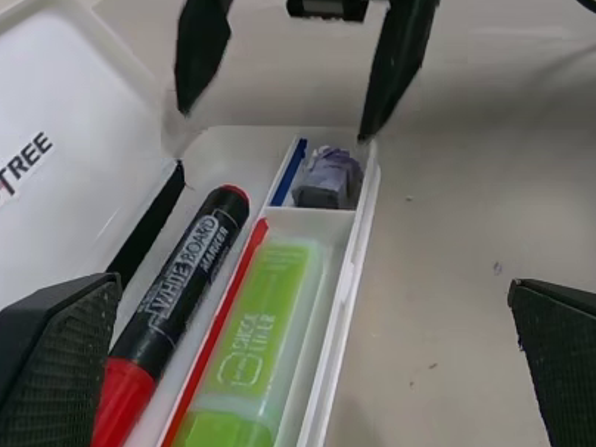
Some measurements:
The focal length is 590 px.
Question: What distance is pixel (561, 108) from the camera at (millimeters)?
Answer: 296 millimeters.

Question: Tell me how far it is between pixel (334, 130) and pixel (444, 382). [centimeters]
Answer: 13.7 centimeters.

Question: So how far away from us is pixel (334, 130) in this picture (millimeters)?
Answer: 275 millimeters.

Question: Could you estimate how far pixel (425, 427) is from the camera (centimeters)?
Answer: 16.7 centimeters.

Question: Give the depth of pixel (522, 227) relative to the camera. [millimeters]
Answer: 230 millimeters.

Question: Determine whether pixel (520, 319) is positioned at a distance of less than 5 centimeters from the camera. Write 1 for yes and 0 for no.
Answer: 0

